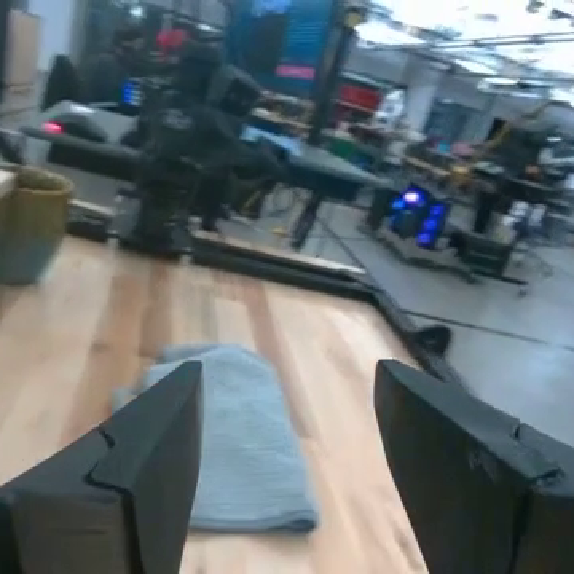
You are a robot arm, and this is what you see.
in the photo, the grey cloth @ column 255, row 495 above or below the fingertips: Below.
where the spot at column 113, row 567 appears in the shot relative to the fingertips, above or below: Below.
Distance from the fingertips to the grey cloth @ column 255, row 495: 279 millimeters.
